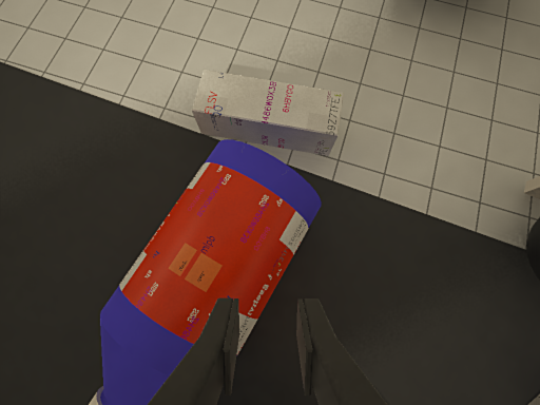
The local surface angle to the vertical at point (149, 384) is 50 deg.
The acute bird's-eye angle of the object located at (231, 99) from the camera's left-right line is 11 deg.
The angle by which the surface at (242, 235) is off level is 17 deg.
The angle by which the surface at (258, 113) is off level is 0 deg.
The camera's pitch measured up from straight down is 16 deg.
